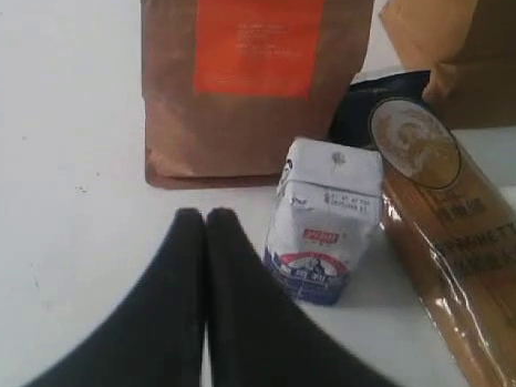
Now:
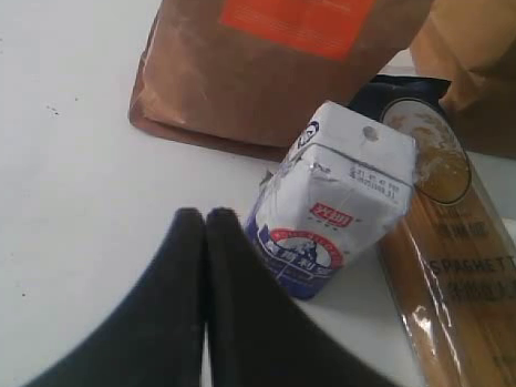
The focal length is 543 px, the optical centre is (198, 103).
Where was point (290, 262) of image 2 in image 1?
[304, 278]
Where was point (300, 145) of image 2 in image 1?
[282, 181]
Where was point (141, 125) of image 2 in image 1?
[157, 183]
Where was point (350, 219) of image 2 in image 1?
[337, 235]
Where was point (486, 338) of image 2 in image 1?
[497, 305]
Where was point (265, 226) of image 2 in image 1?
[275, 253]
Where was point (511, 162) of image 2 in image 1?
[505, 129]
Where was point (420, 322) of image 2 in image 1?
[437, 302]
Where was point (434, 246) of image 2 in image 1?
[436, 231]
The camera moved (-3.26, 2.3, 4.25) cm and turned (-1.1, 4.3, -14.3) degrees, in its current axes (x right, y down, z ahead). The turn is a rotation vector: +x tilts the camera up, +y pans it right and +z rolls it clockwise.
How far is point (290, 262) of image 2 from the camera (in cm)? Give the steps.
In image 1: (304, 278)
Lens distortion: small
Corrected for the turn = (304, 278) rotated by (1.1, -4.3, 14.3) degrees = (218, 281)
Disparity in x = 218 - 290 = -72 px
Pixels from centre = 218 - 198 = 20 px
Depth = (focal length * move right - pixels from centre * move ahead) / disparity = (543 * (-3.26) - 20 * 4.25) / (-72) = (-1770.18 - 85) / (-72) = -1855.18 / (-72) = 25.8 cm
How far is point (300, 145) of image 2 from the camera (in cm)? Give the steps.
In image 1: (282, 181)
Lens distortion: small
Corrected for the turn = (282, 181) rotated by (1.1, -4.3, 14.3) degrees = (221, 183)
Disparity in x = 221 - 300 = -79 px
Pixels from centre = 221 - 198 = 23 px
Depth = (focal length * move right - pixels from centre * move ahead) / disparity = (543 * (-3.26) - 23 * 4.25) / (-79) = (-1770.18 - 97.75) / (-79) = -1867.93 / (-79) = 23.6 cm
